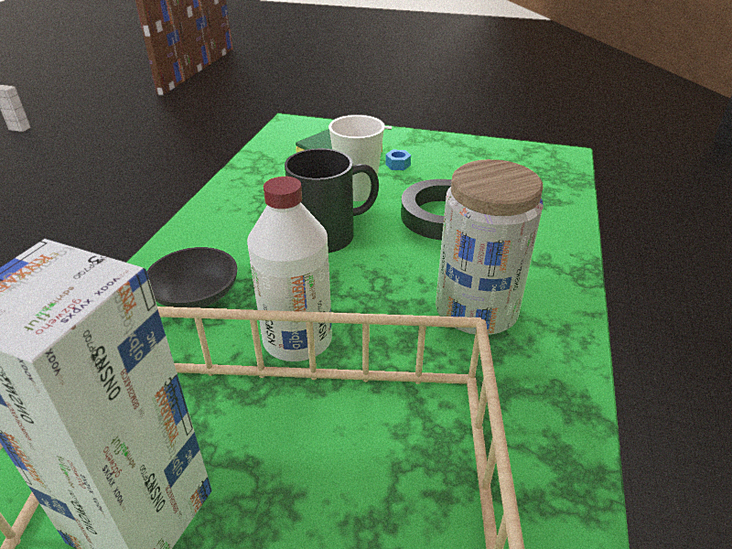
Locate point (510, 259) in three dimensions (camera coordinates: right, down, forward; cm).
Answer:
(12.5, -1.3, 49.4)

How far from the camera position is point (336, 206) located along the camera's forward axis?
63.0 cm

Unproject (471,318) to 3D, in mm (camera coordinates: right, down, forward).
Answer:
(85, 36, 459)

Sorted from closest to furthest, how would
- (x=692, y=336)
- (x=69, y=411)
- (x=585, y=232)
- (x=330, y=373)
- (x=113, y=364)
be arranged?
1. (x=69, y=411)
2. (x=113, y=364)
3. (x=330, y=373)
4. (x=585, y=232)
5. (x=692, y=336)

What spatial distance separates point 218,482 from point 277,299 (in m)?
0.150

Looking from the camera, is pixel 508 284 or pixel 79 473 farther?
pixel 508 284

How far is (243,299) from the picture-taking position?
597 millimetres

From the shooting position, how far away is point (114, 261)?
29.9 centimetres

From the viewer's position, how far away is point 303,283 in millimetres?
474

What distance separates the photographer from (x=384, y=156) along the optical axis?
33.86 inches

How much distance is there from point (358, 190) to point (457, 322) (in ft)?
1.094

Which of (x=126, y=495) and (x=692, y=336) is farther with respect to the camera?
(x=692, y=336)

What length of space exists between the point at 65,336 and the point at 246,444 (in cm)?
23.1

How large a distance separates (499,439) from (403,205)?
1.271 feet

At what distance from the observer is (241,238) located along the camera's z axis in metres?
0.687

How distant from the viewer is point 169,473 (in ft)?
1.191

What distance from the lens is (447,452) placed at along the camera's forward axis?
45.0 centimetres
